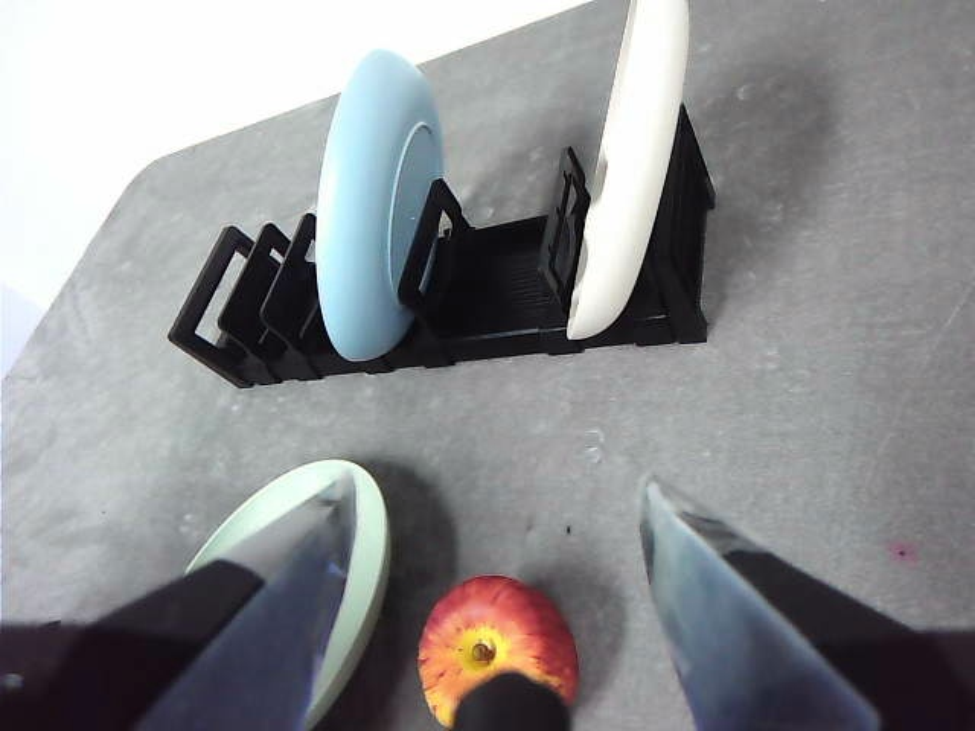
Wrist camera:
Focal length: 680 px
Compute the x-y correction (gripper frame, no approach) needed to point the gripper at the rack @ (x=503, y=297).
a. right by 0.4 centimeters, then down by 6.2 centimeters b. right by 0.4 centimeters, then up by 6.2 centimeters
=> a
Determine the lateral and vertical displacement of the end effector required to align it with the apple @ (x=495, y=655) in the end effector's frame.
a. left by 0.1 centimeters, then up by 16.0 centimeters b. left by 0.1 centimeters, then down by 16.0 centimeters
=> b
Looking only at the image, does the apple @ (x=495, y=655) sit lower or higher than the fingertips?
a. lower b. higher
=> a
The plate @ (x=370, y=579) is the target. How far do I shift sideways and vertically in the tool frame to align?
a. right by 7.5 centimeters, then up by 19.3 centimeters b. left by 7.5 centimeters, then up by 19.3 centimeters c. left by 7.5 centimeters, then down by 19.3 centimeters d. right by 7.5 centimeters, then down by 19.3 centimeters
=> c
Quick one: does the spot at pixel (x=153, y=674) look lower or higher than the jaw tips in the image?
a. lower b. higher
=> a
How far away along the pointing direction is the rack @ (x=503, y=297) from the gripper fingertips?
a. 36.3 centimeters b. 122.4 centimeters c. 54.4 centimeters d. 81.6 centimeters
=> a
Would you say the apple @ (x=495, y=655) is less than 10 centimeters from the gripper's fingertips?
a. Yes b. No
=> b
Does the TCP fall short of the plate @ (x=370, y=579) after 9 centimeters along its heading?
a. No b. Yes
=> b
